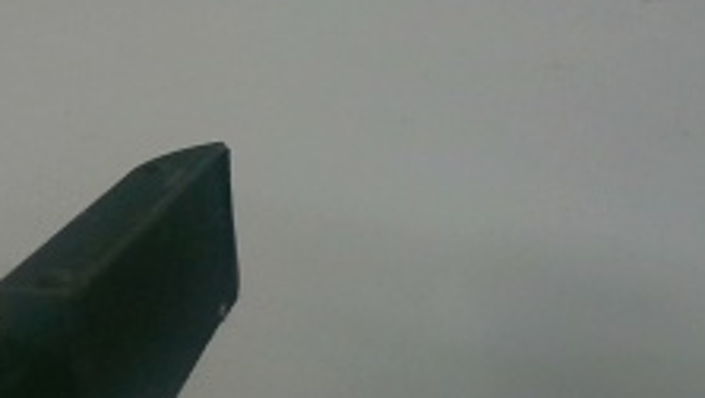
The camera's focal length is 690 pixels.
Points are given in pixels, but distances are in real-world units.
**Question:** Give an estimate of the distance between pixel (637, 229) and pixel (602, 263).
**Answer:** Roughly 1.6 centimeters in a straight line.

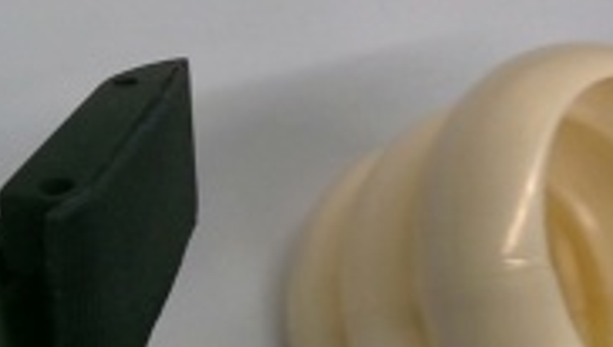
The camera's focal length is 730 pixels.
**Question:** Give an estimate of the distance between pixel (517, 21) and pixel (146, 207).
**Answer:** Roughly 23.0 centimeters in a straight line.

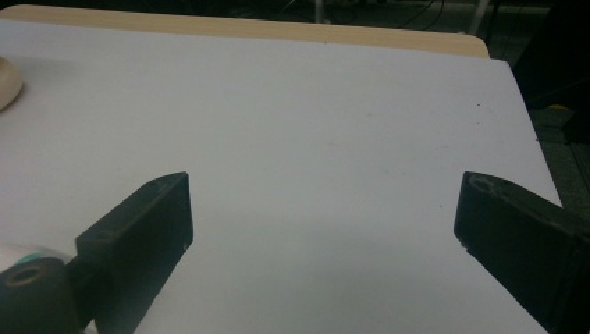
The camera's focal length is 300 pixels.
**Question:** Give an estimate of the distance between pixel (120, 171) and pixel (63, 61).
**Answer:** Roughly 22.8 centimeters in a straight line.

